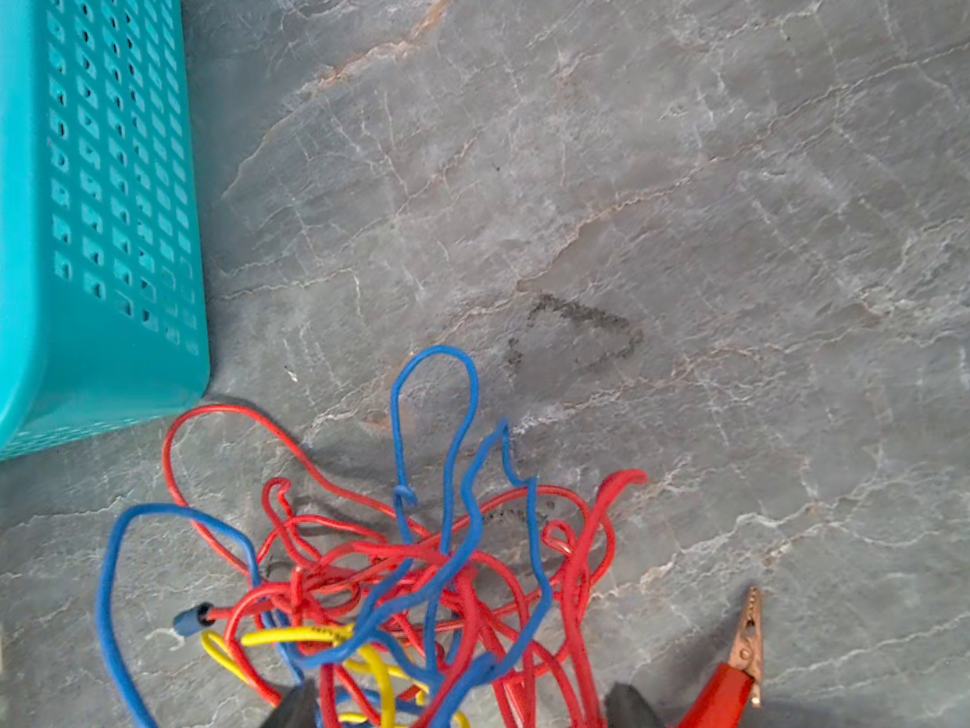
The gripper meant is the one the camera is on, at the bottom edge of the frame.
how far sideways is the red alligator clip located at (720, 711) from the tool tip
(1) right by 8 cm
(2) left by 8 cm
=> 1
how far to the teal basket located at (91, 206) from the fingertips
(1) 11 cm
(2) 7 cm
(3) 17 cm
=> 3
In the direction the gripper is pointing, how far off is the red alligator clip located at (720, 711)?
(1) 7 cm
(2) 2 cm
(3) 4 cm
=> 3
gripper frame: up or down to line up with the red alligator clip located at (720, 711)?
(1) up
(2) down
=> 2
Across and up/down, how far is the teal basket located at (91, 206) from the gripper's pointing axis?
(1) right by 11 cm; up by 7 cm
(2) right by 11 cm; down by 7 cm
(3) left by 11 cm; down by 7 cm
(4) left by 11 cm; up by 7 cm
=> 4
